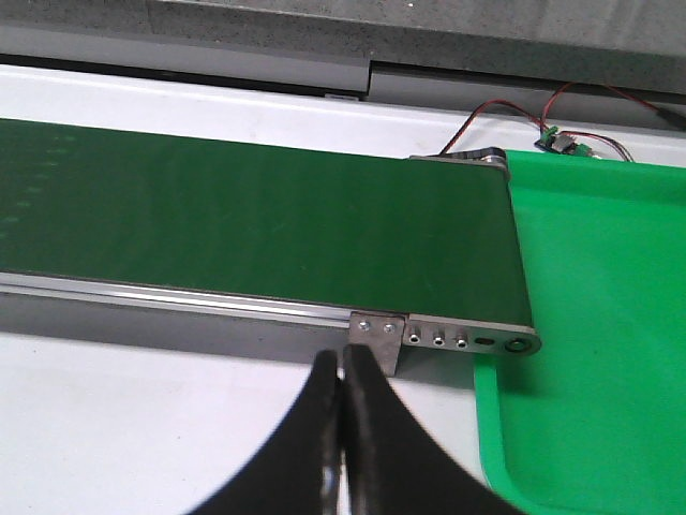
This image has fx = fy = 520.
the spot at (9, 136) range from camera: 0.393 m
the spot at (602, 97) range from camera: 0.498 m
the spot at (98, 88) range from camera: 0.531 m
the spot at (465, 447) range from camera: 0.329 m
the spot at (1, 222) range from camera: 0.339 m
